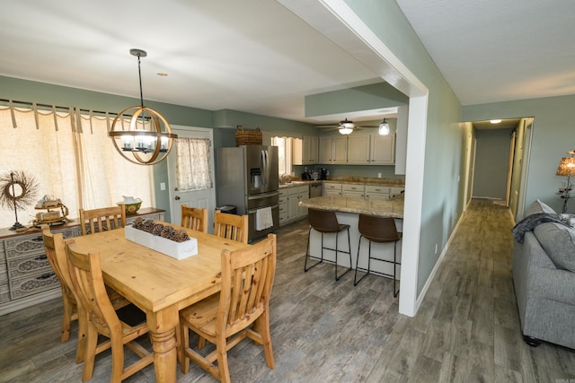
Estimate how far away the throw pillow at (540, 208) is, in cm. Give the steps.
Opposite edges: (524, 214), (556, 213)
Actual span ≈ 37.0 cm
Span in pixels = √((556 − 524)² + (214 − 213)²) = 32 px
Focal length ≈ 260 px
Depth = focal length × actual span / span in pixels = 260 × 37.0 / 32 = 300.6 cm
